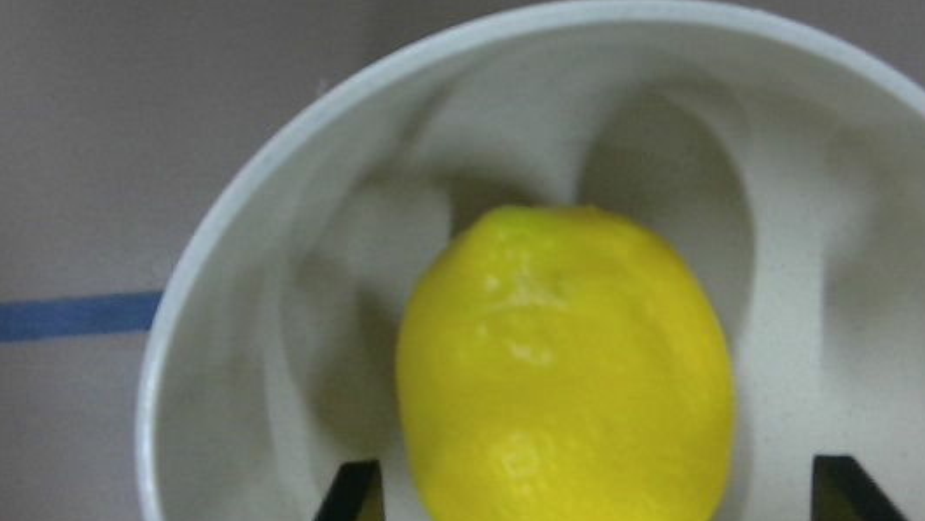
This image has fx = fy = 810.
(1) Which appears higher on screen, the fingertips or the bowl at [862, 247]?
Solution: The bowl at [862, 247] is higher in the picture.
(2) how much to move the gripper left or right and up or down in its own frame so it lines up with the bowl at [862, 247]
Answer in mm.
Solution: To center the bowl at [862, 247] on the tool axis, the gripper moves 56 mm right and 45 mm up.
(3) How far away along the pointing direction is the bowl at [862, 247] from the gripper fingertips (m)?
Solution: Still 0.013 m.
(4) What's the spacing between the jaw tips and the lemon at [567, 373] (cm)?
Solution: My estimate: 3.5 cm.
